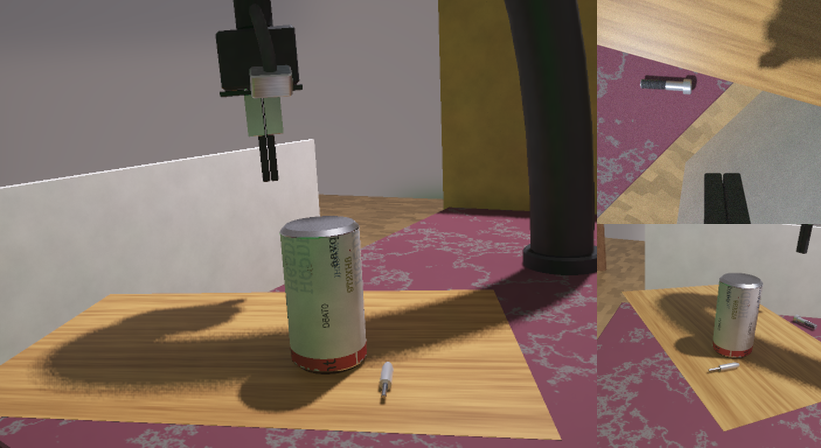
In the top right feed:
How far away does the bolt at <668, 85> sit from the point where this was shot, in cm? about 23 centimeters
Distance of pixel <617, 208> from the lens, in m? about 1.31 meters
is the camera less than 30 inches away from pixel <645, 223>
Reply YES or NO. NO
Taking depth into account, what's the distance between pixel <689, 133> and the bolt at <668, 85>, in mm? about 896 millimeters
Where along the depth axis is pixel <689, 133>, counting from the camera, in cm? about 111 centimeters
